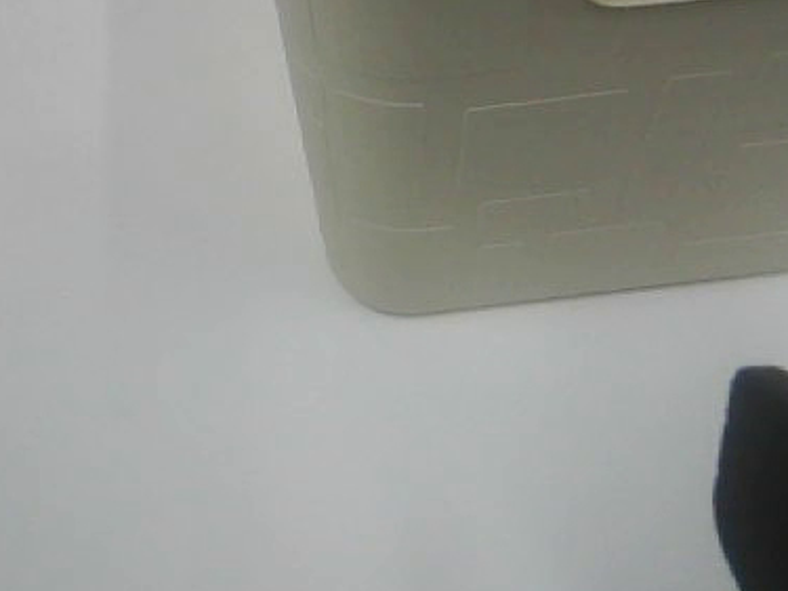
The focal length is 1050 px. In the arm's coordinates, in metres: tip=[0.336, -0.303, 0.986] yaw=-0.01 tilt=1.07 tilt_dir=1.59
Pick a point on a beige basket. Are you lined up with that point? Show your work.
Beige basket: at (583, 112)
Going straight down, the gripper lands: below the picture
Gap right in the picture ≈ 0.078 m
Gap up in the picture ≈ 0.162 m
Picture right, in the arm's axes = (cos(yaw), sin(yaw)) = (cos(-0.01), sin(-0.01)) = (1.000, -0.010)
Picture up, in the arm's axes = (-sin(yaw), cos(yaw)) = (0.010, 1.000)
Move = gap right × picture right + gap up × picture up = 0.078 × (1.000, -0.010) + 0.162 × (0.010, 1.000) = (0.080, 0.161) m
Target = tip + move = (0.336, -0.303) + (0.080, 0.161) = (0.416, -0.142) m
Length of the move = √(0.080² + 0.161²) = 0.180 m
Lined up (within 0.02 m)? 0.180 ≥ 0.02, so no
